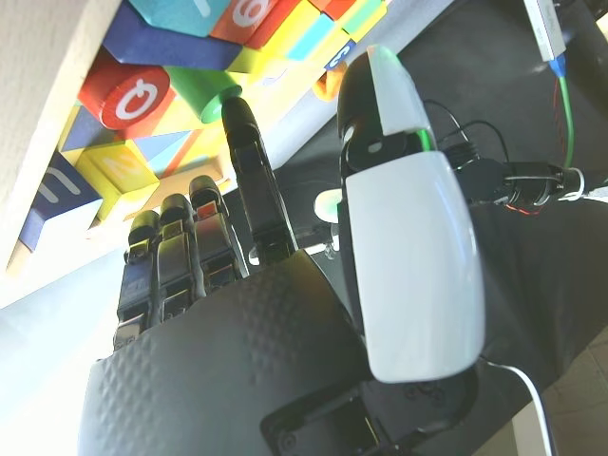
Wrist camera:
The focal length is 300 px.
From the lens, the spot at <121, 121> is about 0.10 m away.
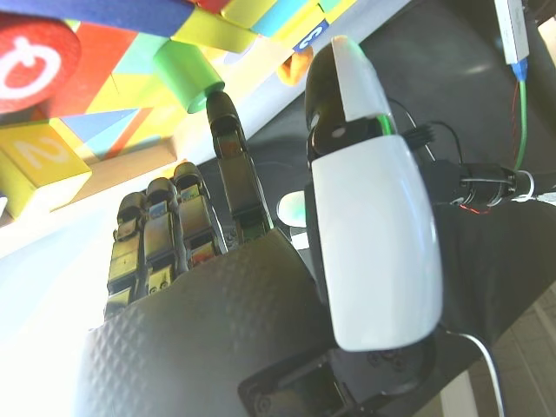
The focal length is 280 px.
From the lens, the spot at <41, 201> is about 0.11 m away.
